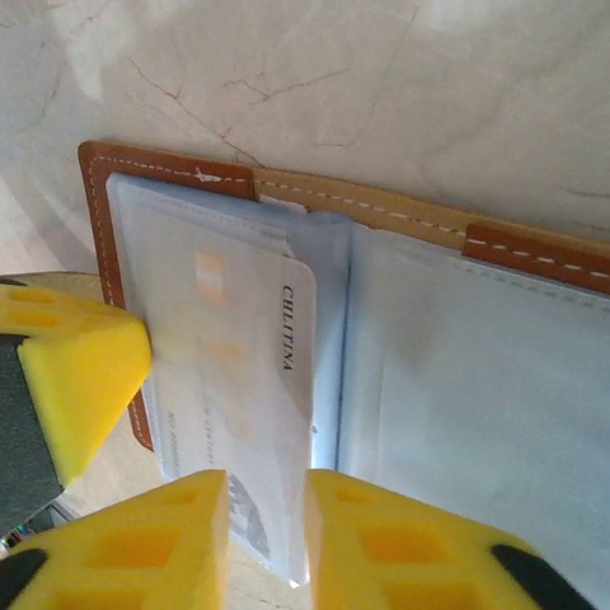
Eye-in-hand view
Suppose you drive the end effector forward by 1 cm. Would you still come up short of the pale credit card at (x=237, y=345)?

yep

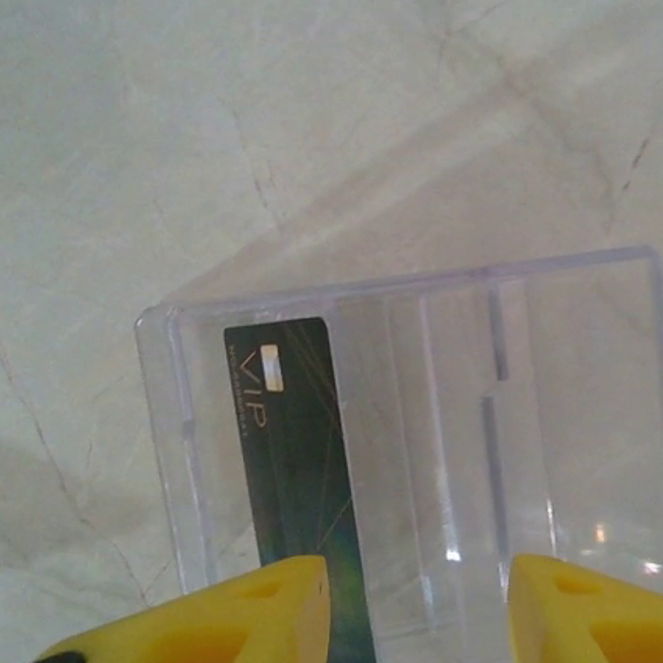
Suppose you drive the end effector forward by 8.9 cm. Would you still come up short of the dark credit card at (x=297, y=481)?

nope

